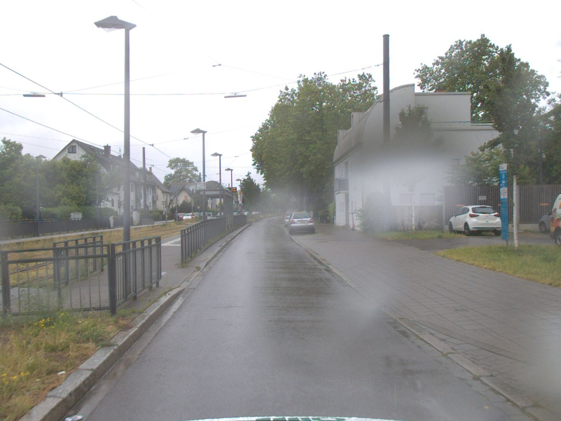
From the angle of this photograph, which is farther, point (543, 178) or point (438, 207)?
point (543, 178)

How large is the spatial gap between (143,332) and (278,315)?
2203mm

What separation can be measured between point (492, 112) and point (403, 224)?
1717cm

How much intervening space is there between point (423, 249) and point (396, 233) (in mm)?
8638

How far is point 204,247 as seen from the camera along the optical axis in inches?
810

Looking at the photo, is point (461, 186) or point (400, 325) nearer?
point (400, 325)

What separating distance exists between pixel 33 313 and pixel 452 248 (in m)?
14.8

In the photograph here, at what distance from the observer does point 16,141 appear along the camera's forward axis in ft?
210

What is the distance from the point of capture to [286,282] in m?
12.5

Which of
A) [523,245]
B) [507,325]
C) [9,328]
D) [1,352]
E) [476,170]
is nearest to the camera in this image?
[1,352]

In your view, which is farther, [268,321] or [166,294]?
[166,294]

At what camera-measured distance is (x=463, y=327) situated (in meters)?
7.58

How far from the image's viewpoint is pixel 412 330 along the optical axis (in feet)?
25.1

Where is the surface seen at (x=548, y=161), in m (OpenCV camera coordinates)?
(17.32, -3.01, 36.94)

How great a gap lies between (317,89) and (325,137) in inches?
202

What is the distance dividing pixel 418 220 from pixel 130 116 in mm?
26755

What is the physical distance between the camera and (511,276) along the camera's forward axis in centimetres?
1243

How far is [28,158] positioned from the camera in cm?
5978

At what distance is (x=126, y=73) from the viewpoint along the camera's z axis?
31.7 feet

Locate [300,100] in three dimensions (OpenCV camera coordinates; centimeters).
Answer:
(209, -1112, 6003)

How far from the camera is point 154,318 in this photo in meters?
7.70

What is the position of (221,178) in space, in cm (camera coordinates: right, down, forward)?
(-348, -183, 3333)

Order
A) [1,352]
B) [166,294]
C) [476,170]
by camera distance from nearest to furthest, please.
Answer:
[1,352] → [166,294] → [476,170]
